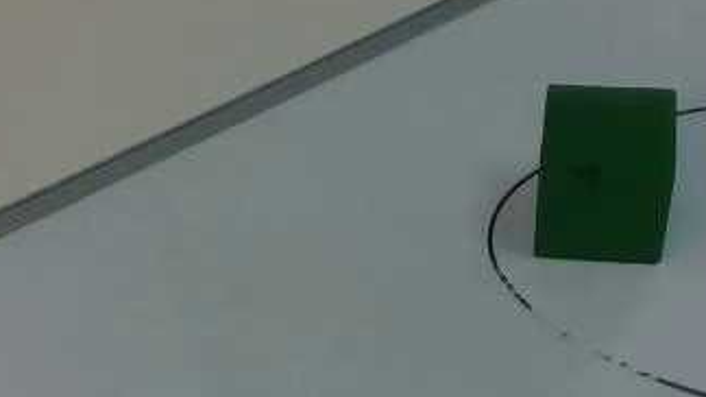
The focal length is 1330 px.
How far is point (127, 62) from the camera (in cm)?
64.6
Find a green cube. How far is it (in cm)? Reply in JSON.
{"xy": [606, 175], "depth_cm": 50.4}
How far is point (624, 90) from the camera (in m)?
0.523
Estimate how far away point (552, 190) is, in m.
0.514
